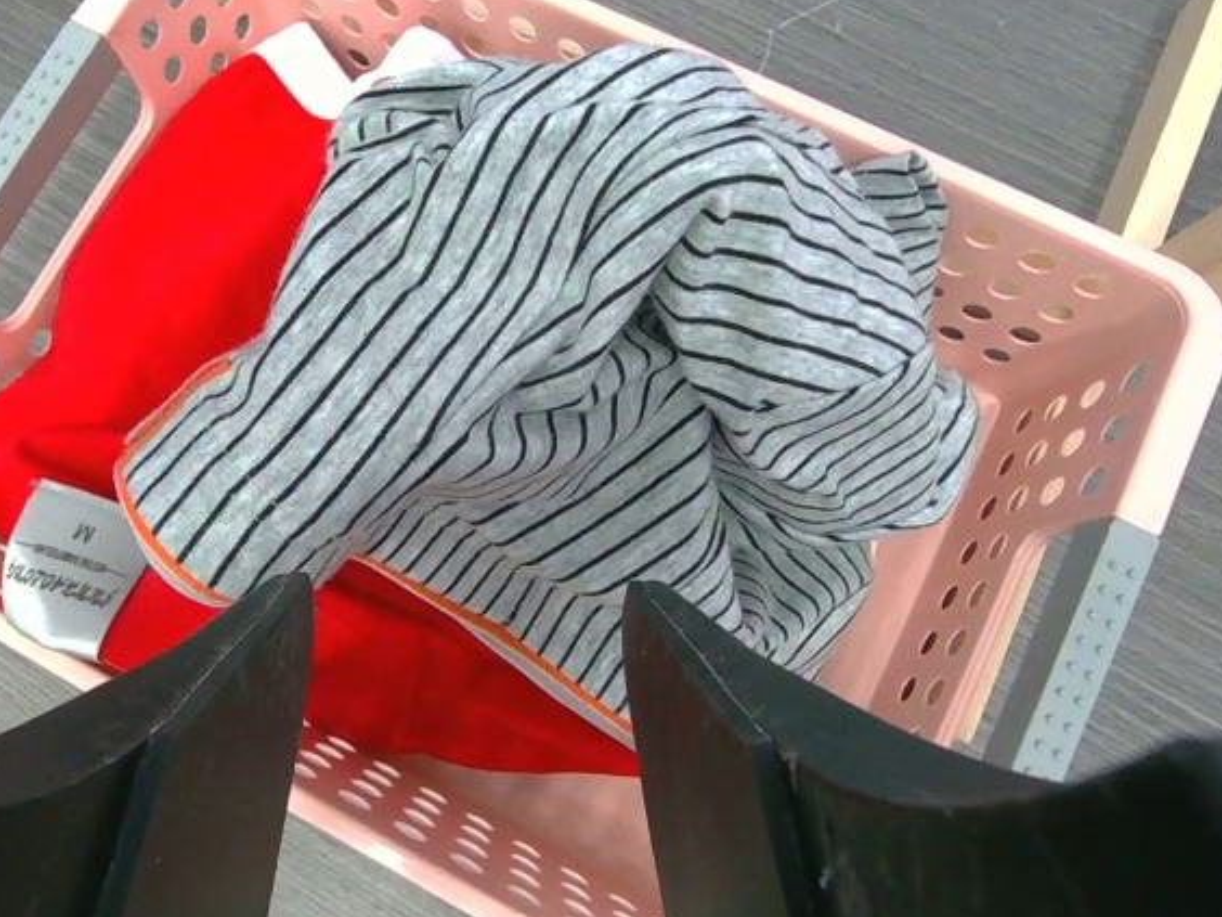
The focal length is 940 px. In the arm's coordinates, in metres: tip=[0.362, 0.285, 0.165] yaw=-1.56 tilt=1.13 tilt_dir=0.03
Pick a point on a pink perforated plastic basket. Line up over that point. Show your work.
Pink perforated plastic basket: at (1090, 389)
Where the gripper would land: (479, 647)
Error right in the picture ≈ 0.165 m
Error up in the picture ≈ 0.068 m
Picture right, in the arm's axes = (cos(yaw), sin(yaw)) = (cos(-1.56), sin(-1.56)) = (0.011, -1.000)
Picture up, in the arm's axes = (-sin(yaw), cos(yaw)) = (1.000, 0.011)
Move = error right * picture right + error up * picture up = 0.165 * (0.011, -1.000) + 0.068 * (1.000, 0.011) = (0.070, -0.164) m
New position = tip + move = (0.362, 0.285) + (0.070, -0.164) = (0.432, 0.121) m
Distance to move = sqrt(0.070^2 + (-0.164)^2) = 0.178 m
Lined up to begin with (within 0.02 m)? 0.178 >= 0.02, so no
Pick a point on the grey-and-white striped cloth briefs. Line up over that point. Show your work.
Grey-and-white striped cloth briefs: at (592, 324)
Where the gripper would land: (479, 647)
Error right in the picture ≈ 0.023 m
Error up in the picture ≈ 0.048 m
Picture right, in the arm's axes = (cos(yaw), sin(yaw)) = (cos(-1.56), sin(-1.56)) = (0.011, -1.000)
Picture up, in the arm's axes = (-sin(yaw), cos(yaw)) = (1.000, 0.011)
Move = error right * picture right + error up * picture up = 0.023 * (0.011, -1.000) + 0.048 * (1.000, 0.011) = (0.048, -0.022) m
New position = tip + move = (0.362, 0.285) + (0.048, -0.022) = (0.410, 0.263) m
Distance to move = sqrt(0.048^2 + (-0.022)^2) = 0.053 m
Lined up to begin with (within 0.02 m)? 0.053 >= 0.02, so no
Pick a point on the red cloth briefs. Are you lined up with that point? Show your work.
Red cloth briefs: at (159, 324)
Where the gripper would land: (479, 647)
Error right in the picture ≈ -0.081 m
Error up in the picture ≈ 0.080 m
Picture right, in the arm's axes = (cos(yaw), sin(yaw)) = (cos(-1.56), sin(-1.56)) = (0.011, -1.000)
Picture up, in the arm's axes = (-sin(yaw), cos(yaw)) = (1.000, 0.011)
Move = error right * picture right + error up * picture up = -0.081 * (0.011, -1.000) + 0.080 * (1.000, 0.011) = (0.079, 0.082) m
New position = tip + move = (0.362, 0.285) + (0.079, 0.082) = (0.441, 0.367) m
Distance to move = sqrt(0.079^2 + 0.082^2) = 0.114 m
Lined up (within 0.02 m)? 0.114 >= 0.02, so no
